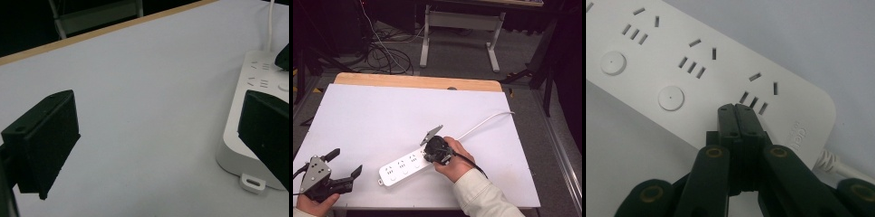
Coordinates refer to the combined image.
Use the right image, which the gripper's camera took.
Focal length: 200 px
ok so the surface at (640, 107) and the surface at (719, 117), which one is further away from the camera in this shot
the surface at (640, 107)
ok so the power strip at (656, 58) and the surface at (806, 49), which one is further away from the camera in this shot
the surface at (806, 49)
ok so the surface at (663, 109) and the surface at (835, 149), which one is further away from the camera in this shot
the surface at (835, 149)
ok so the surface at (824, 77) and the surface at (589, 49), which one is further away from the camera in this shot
the surface at (824, 77)
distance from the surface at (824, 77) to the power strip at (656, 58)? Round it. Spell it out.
twelve centimetres
